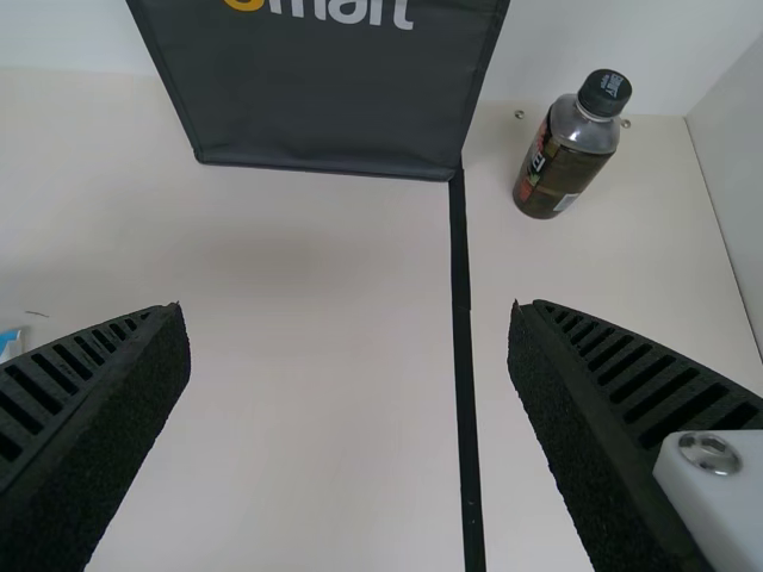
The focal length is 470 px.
Q1. Looking at the picture, what's the actual width of the black cap? Answer in millimeters.
A1. 38 millimetres

